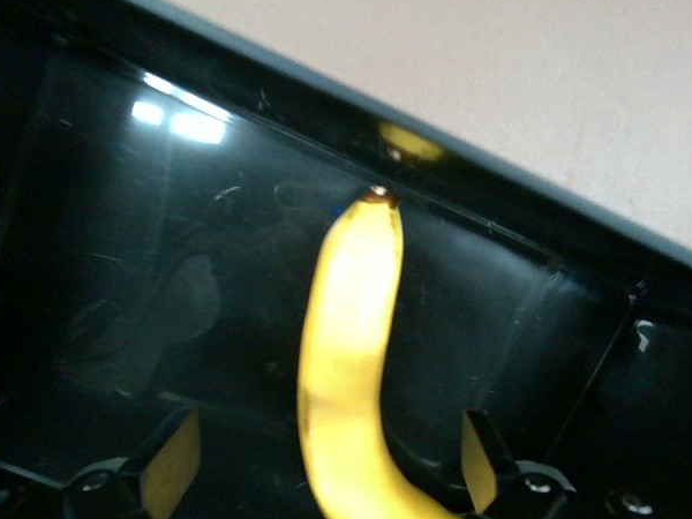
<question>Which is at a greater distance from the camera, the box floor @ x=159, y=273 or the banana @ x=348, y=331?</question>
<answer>box floor</answer>
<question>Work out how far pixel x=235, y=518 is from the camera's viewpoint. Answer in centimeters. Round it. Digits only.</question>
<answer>24</answer>
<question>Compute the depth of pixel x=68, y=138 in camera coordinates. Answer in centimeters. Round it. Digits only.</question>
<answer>21</answer>
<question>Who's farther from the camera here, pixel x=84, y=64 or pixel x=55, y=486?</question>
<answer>pixel x=55, y=486</answer>
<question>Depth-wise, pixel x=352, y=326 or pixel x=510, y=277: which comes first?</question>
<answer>pixel x=352, y=326</answer>
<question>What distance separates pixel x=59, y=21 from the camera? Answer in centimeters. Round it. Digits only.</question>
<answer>19</answer>
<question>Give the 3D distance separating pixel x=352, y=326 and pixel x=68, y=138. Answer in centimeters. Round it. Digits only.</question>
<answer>16</answer>
